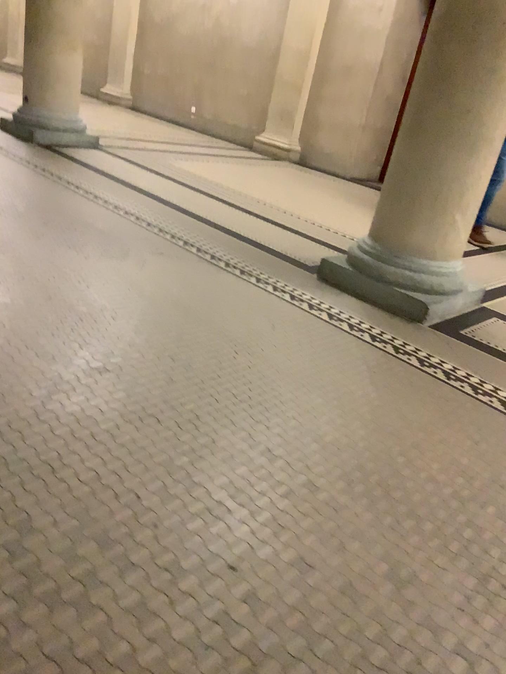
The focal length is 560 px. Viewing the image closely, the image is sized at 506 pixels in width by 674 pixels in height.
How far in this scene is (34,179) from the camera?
4.28 metres

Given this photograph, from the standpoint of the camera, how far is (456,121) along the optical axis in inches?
108

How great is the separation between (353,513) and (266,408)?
20.3 inches

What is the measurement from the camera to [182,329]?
2.30 metres

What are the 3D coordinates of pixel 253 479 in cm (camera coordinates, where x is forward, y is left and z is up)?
(152, 0, -41)

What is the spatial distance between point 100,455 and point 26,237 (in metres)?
1.96

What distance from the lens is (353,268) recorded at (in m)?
3.20

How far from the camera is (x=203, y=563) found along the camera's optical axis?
48.1 inches

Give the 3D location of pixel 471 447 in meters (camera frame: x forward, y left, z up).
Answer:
(1.90, -0.74, -0.40)

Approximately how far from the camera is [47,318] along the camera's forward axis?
216 cm

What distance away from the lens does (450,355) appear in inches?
103

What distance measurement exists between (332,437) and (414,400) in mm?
504

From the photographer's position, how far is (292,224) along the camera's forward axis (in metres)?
4.45

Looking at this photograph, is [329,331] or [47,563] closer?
[47,563]

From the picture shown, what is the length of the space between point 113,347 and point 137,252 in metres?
1.22

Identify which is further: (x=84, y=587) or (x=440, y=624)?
(x=440, y=624)

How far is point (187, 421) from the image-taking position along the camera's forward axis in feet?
5.64

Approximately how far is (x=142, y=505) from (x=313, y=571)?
429 millimetres

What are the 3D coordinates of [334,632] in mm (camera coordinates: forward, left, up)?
(1130, -166, -609)

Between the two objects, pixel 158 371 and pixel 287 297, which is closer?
pixel 158 371

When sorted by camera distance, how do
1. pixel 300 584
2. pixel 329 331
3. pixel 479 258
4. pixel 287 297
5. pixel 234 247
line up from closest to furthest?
1. pixel 300 584
2. pixel 329 331
3. pixel 287 297
4. pixel 234 247
5. pixel 479 258

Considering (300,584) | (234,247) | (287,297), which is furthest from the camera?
(234,247)

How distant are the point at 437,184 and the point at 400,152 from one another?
0.89 ft
